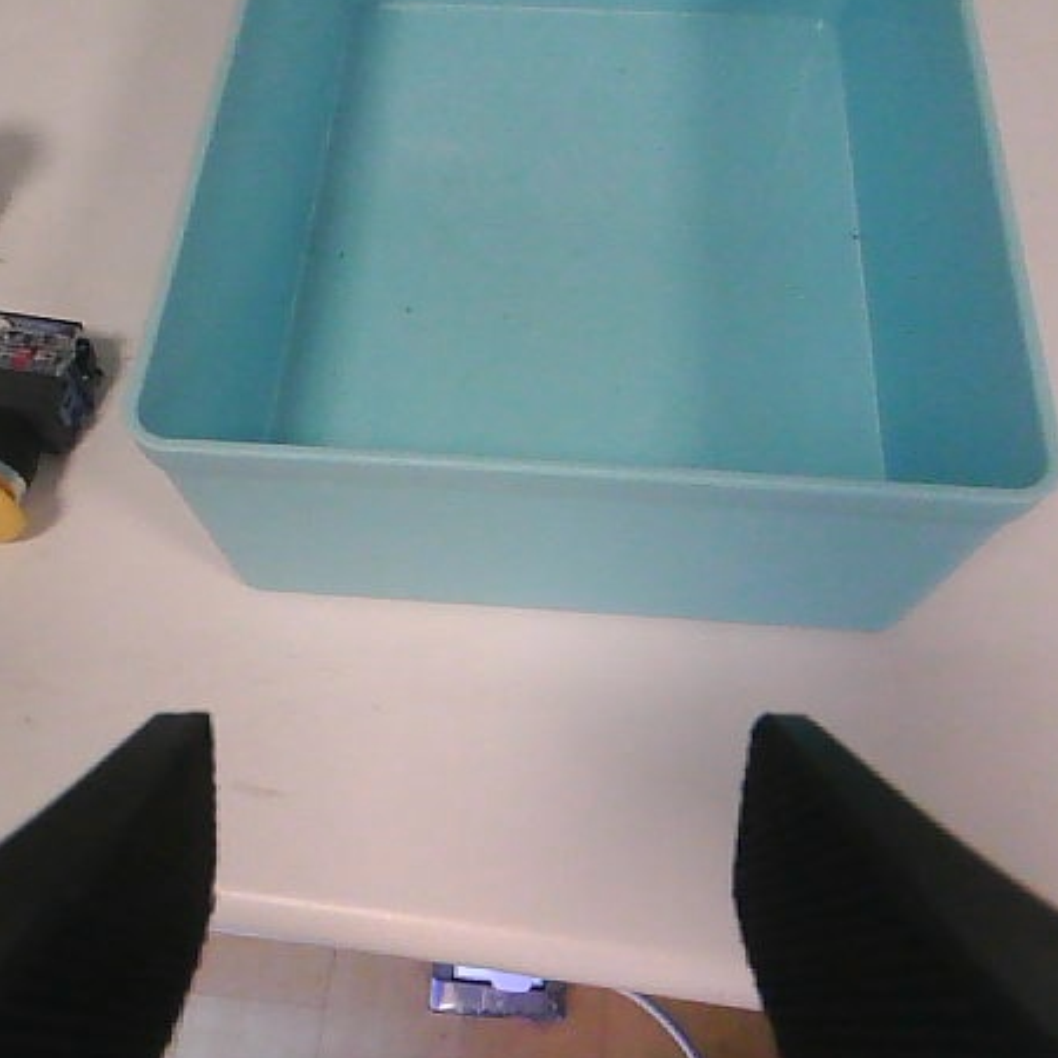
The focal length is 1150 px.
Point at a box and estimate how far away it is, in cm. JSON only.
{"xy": [603, 297], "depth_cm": 44.3}
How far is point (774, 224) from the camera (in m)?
0.459
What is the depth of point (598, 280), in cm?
44.7
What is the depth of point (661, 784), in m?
0.358
